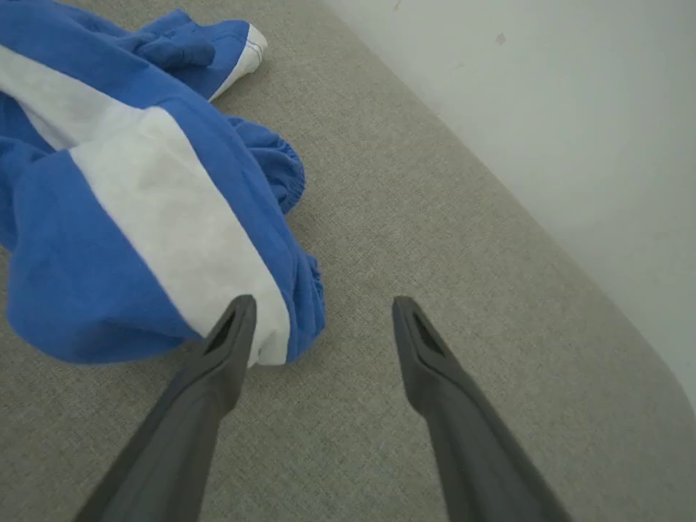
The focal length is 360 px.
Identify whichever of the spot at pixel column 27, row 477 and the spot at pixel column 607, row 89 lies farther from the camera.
the spot at pixel column 607, row 89
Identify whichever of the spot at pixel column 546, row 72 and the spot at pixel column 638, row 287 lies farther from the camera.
the spot at pixel column 638, row 287
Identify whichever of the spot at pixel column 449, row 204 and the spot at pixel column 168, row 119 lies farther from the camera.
the spot at pixel column 449, row 204
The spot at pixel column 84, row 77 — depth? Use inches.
6 inches
